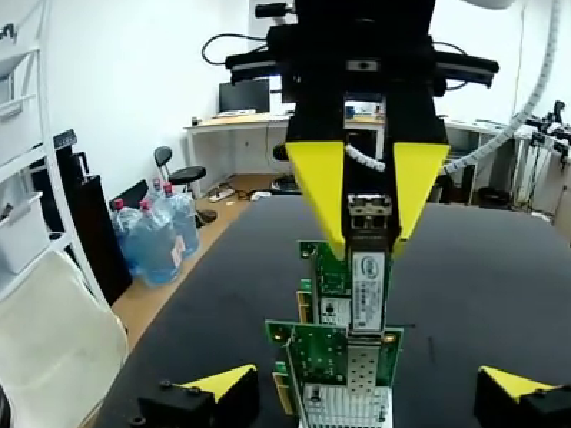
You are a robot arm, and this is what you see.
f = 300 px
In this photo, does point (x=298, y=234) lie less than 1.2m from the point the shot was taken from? yes
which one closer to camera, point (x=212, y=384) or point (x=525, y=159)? point (x=212, y=384)
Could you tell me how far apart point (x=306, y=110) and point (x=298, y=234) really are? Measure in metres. 0.384
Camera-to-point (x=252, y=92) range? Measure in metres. 2.988
